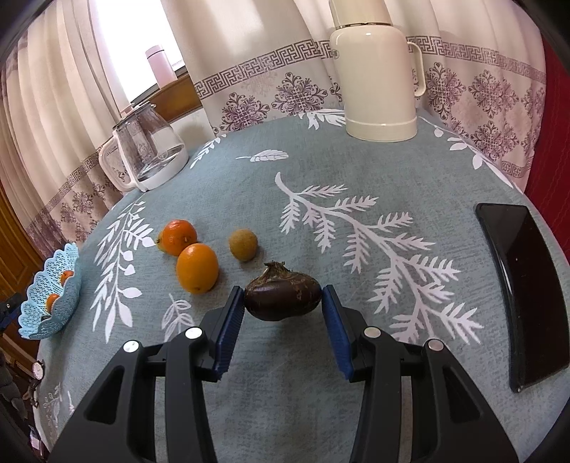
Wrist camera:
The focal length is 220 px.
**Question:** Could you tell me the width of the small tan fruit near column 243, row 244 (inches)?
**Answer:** 1.0

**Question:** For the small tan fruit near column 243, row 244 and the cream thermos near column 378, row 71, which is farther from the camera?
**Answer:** cream thermos

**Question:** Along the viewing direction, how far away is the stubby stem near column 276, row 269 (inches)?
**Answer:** 4.6

